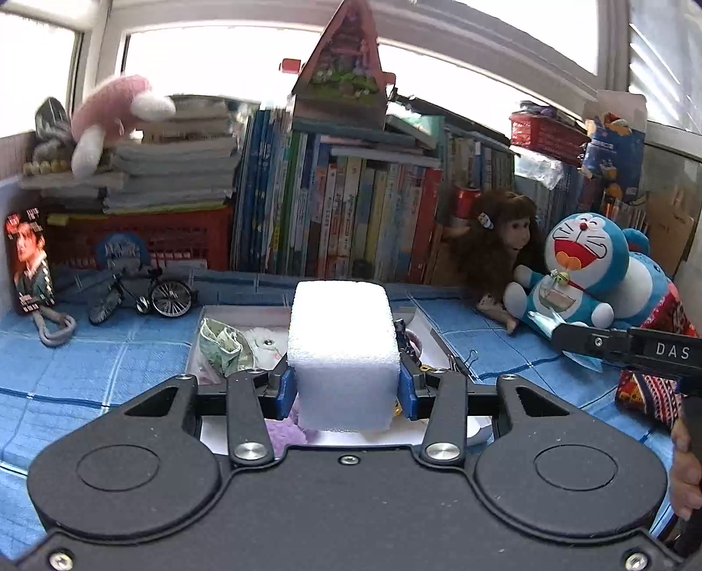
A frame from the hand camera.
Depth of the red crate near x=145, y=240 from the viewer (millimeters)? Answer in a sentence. The red crate near x=145, y=240 lies at roughly 444 mm from the camera.
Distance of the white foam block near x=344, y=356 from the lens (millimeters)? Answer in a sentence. The camera is separated from the white foam block near x=344, y=356 by 126 mm.
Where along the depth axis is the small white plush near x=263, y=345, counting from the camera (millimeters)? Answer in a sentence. The small white plush near x=263, y=345 lies at roughly 335 mm from the camera.
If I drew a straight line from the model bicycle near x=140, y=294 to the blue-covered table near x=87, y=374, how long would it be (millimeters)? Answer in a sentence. The Euclidean distance from the model bicycle near x=140, y=294 to the blue-covered table near x=87, y=374 measures 165 mm.
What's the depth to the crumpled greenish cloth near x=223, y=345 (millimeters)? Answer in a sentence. In this image, the depth of the crumpled greenish cloth near x=223, y=345 is roughly 278 mm.
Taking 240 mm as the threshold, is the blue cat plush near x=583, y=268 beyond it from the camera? yes
